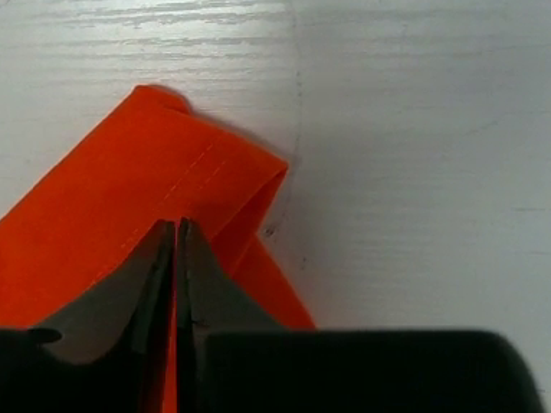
**Can you tell me the distance from the gripper's fingers to the orange cloth located at [153, 163]? Don't use digits.**
three centimetres

